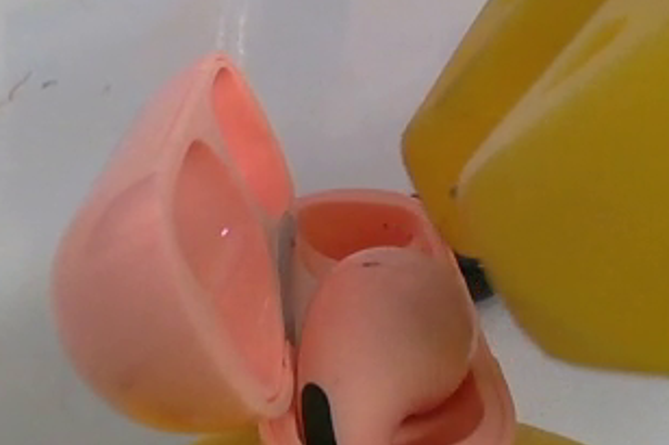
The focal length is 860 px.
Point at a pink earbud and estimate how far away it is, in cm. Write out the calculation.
Location: (387, 339)
Opposite edges: (303, 337), (465, 377)
Size in pixels = sqrt((465 - 303)^2 + (377 - 337)^2) = 167 px
Actual size: about 1.5 cm
Depth = focal length * actual size / size in pixels = 860 * 1.5 / 167 = 7.7 cm
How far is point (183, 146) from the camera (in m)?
0.077
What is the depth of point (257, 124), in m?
0.103
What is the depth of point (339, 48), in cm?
44.6
